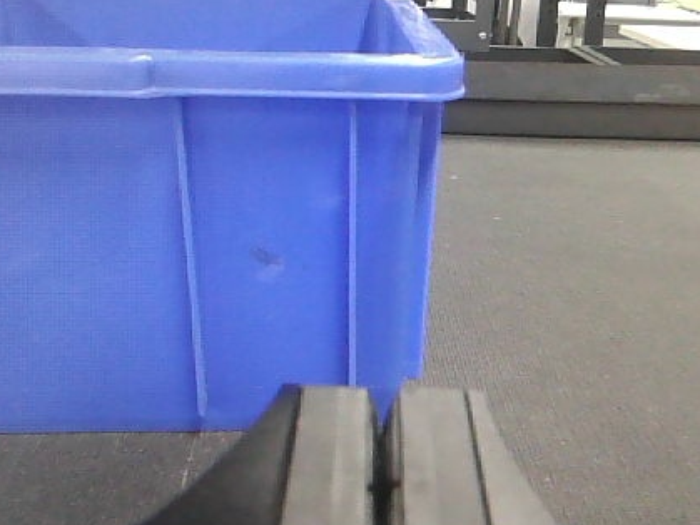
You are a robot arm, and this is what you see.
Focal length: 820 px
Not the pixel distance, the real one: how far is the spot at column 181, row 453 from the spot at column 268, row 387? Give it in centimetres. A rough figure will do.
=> 5
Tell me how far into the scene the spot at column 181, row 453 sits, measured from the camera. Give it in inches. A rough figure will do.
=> 14
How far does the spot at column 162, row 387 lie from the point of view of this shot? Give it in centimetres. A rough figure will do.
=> 37
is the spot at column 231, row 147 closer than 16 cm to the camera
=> No
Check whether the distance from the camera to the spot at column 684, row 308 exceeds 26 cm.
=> Yes
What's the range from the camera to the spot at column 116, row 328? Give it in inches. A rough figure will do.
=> 14
